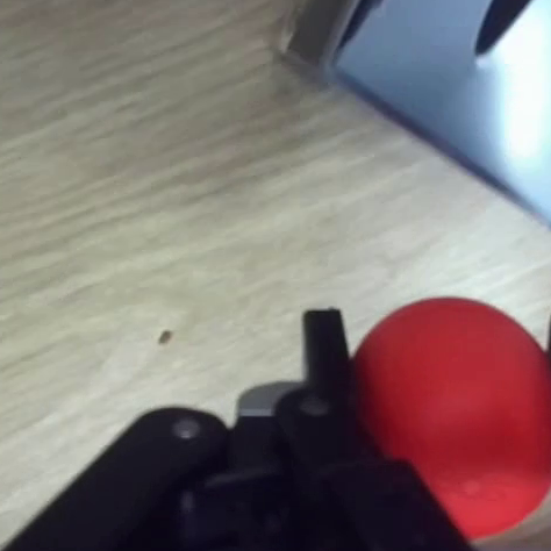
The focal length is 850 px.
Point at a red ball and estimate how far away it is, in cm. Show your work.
Location: (457, 385)
Opposite edges: (384, 320), (550, 488)
Size in the image = √((550 - 384)² + (488 - 320)²) = 236 px
Actual size ≈ 3.9 cm
Depth = focal length · actual size / size in the image = 850 · 3.9 / 236 = 14.0 cm
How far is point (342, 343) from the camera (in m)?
0.15
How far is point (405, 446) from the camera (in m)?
0.14
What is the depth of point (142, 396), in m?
0.25
